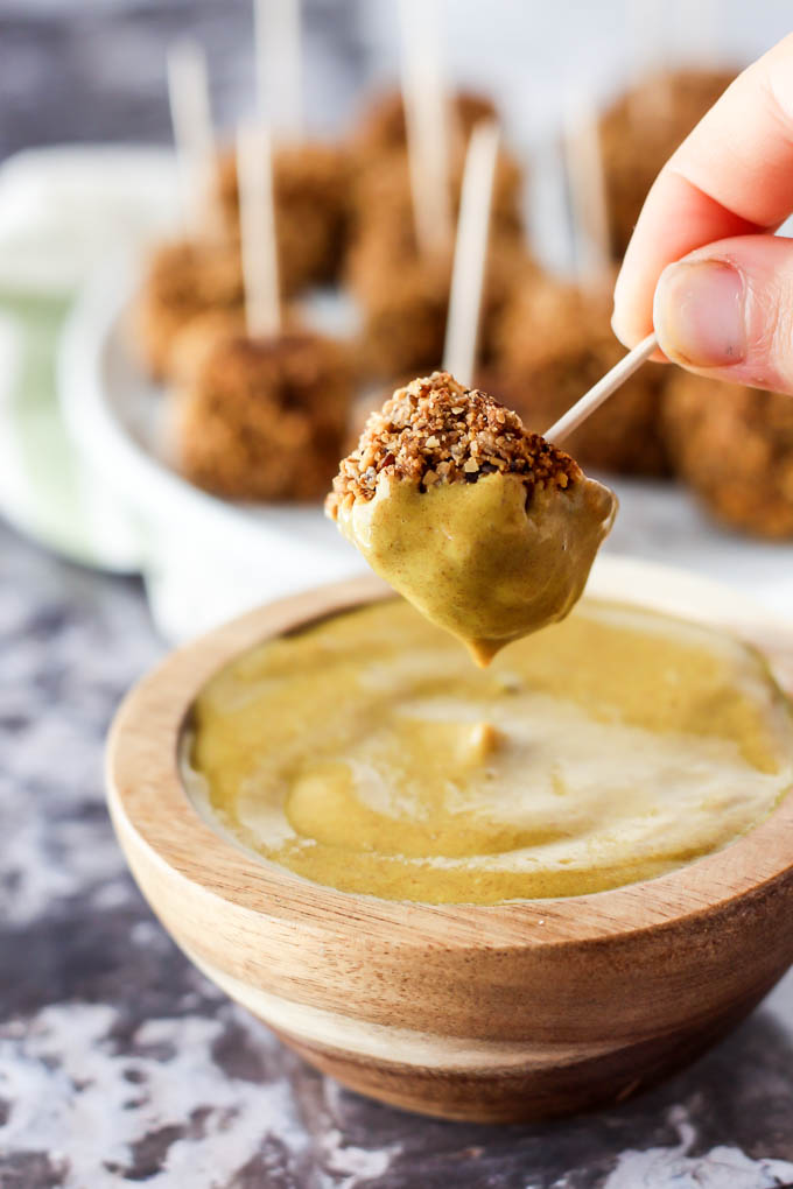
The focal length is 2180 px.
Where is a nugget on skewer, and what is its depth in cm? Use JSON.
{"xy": [471, 513], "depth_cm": 22.0}
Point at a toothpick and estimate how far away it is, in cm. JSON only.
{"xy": [470, 251], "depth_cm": 38.2}
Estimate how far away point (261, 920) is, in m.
0.211
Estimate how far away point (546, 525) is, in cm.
22.4
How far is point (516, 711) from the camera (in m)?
0.248
